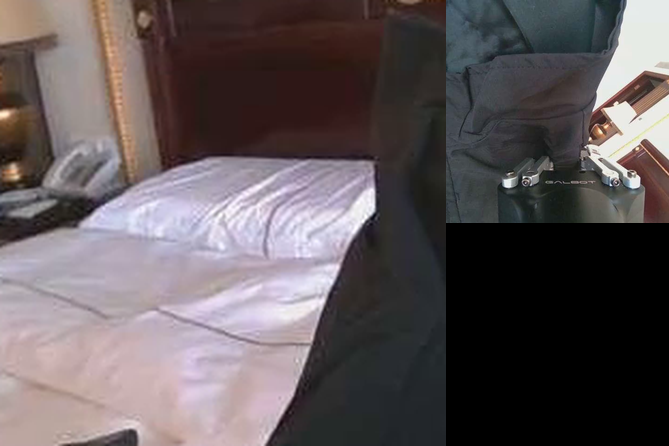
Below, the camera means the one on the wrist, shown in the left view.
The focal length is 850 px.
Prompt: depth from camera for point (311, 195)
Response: I'd estimate 1766 millimetres.

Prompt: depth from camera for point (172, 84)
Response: I'd estimate 2354 millimetres.

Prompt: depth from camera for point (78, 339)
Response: I'd estimate 1239 millimetres.

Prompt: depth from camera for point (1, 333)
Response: I'd estimate 1356 millimetres.

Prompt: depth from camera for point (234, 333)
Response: I'd estimate 1145 millimetres.

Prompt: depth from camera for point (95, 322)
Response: I'd estimate 1283 millimetres.

